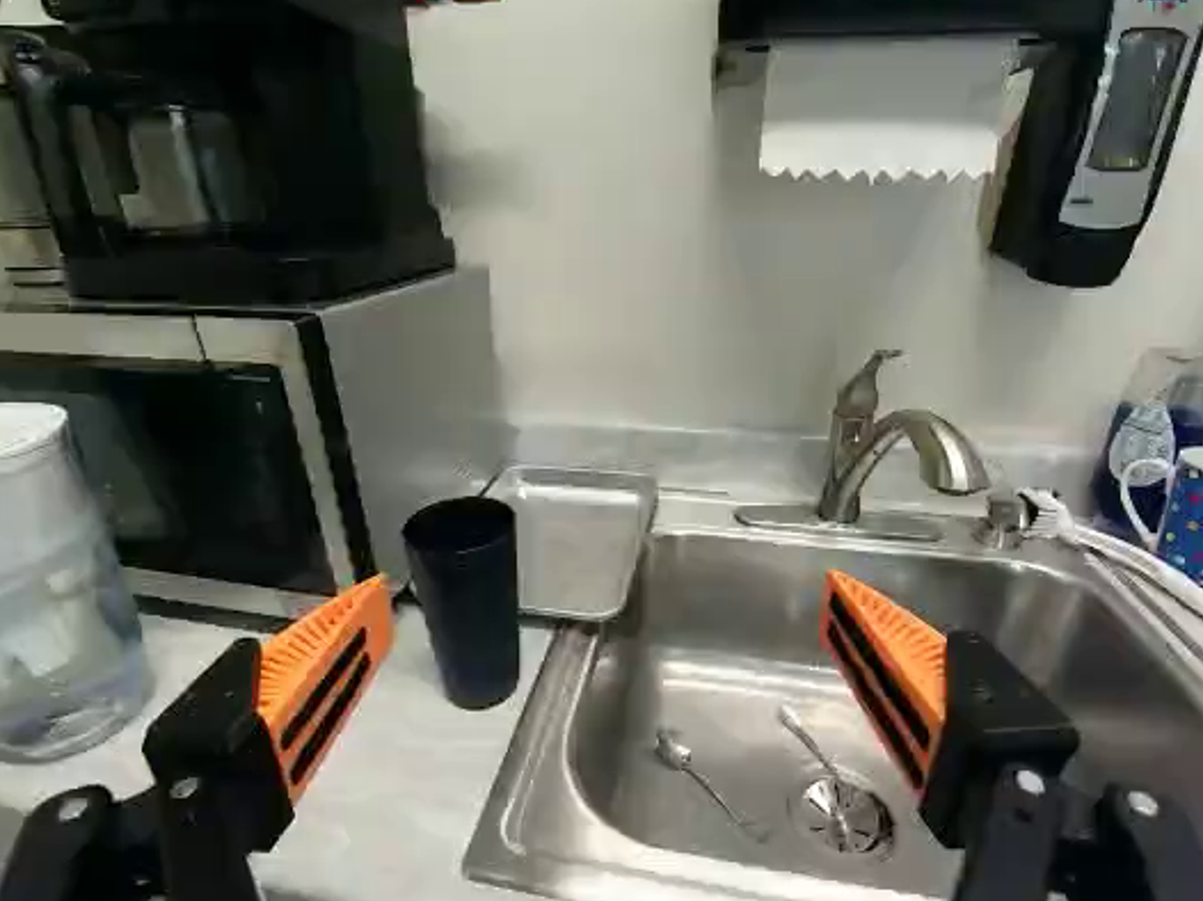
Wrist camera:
Benchmarked against the coffee maker at (218, 110), is the metal tray at (584, 520) farther or closer from the viewer's standpoint?
[A] closer [B] farther
[B] farther
In this image, would the microwave at (264, 447) be right or left of the cup at (447, 579)?
[A] right [B] left
[B] left
In the image, is the coffee maker at (218, 110) down or up with respect to the metal tray at (584, 520)?
[A] up [B] down
[A] up
Which direction, right or left, gets the coffee maker at (218, 110) over to the metal tray at (584, 520)?
[A] right [B] left
[A] right
For the coffee maker at (218, 110) to reach the cup at (447, 579), which vertical direction in the image does it need to move?
[A] up [B] down
[B] down
